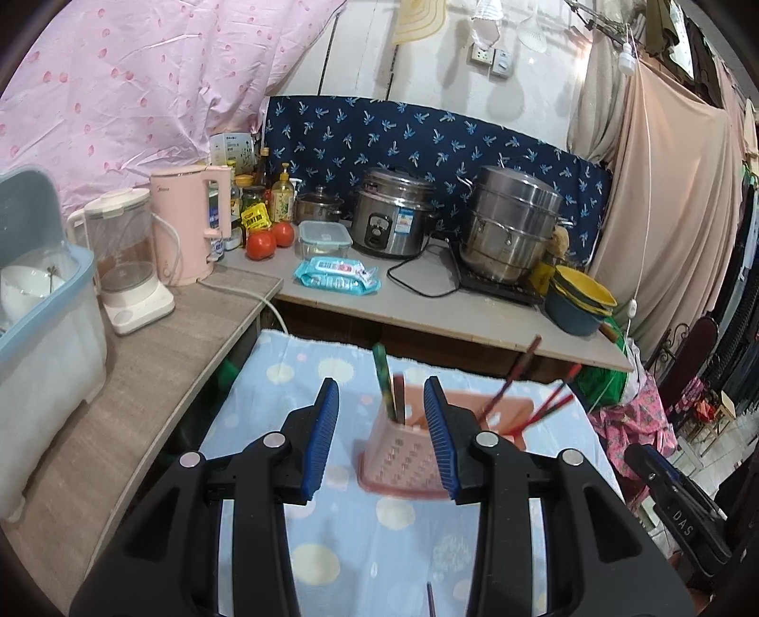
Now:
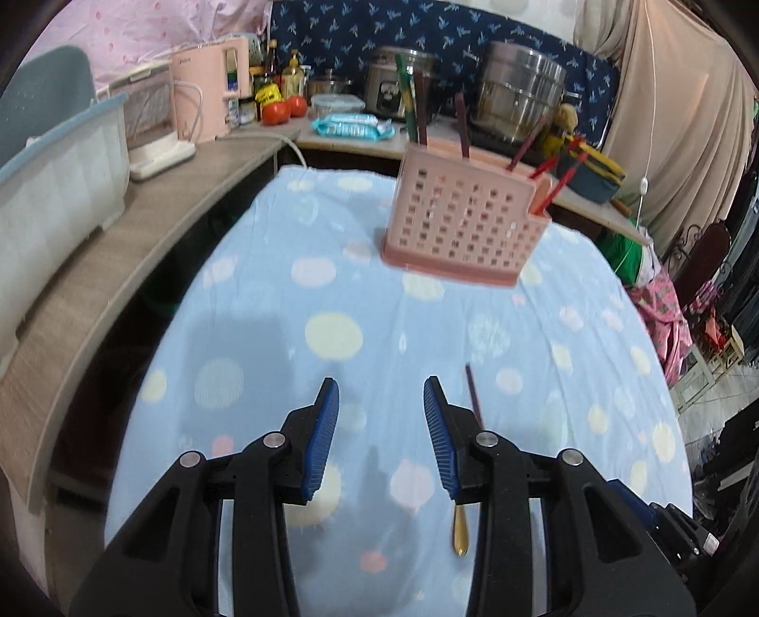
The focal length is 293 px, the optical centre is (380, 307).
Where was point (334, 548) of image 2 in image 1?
out of view
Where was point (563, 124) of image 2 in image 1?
[554, 250]
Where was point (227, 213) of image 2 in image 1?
[208, 396]
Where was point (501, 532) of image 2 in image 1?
on the gripper
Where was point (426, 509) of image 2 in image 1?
out of view
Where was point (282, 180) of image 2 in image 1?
[263, 359]
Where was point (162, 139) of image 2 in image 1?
[141, 284]
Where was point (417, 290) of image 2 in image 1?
[389, 519]
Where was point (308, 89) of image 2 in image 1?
[297, 207]
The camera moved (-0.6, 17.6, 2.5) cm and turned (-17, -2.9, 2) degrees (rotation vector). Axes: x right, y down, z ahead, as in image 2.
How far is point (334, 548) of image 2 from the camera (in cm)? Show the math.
In image 1: out of view, so can't triangulate
Depth by eye ≈ 14.7 cm
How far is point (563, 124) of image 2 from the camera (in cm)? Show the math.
In image 1: (554, 250)
Lens distortion: too large to triangulate
Depth by eye ≈ 70.5 cm
